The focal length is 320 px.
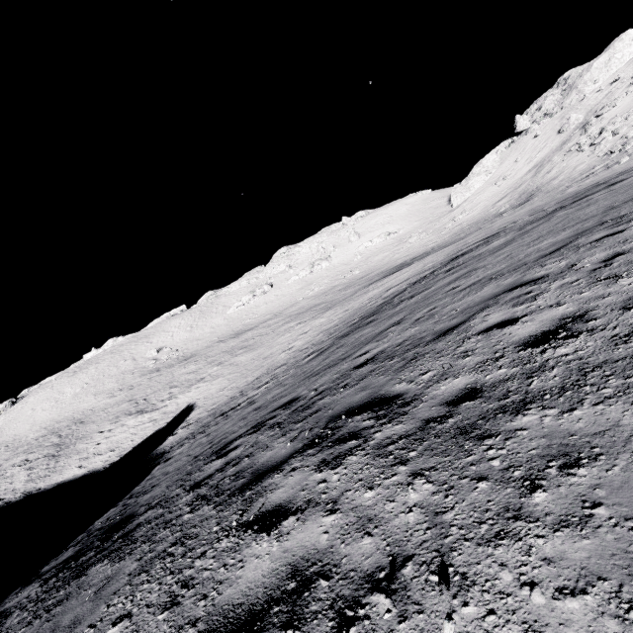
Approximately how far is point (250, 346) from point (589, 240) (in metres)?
38.3

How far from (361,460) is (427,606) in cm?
160

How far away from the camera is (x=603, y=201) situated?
1200 cm

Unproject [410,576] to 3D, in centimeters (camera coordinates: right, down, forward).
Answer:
(53, 145, 177)

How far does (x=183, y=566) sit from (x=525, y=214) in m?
31.2

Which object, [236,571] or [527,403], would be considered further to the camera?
[527,403]

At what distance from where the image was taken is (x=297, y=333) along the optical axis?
33.8 m

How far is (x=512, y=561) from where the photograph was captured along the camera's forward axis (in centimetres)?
157

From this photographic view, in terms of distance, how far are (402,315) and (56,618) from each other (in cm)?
1015

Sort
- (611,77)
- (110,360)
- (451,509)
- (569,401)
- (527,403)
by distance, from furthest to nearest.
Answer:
(110,360) → (611,77) → (527,403) → (569,401) → (451,509)

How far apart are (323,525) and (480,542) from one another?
1238 millimetres

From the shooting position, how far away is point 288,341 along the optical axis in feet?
107

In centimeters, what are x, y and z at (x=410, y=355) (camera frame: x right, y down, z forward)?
(171, 71, 573)

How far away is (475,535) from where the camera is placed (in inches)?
70.7

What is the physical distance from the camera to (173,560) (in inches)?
127

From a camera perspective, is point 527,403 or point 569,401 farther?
point 527,403

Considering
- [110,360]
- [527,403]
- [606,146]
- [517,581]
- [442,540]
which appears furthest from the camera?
[110,360]

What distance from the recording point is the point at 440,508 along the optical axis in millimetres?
2100

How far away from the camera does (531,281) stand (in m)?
6.07

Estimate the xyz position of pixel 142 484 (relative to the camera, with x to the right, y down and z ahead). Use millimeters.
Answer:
(-6581, 6356, 12000)

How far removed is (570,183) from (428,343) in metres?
41.0

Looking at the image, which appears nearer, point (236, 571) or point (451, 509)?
point (451, 509)

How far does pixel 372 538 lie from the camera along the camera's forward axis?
2.16 m
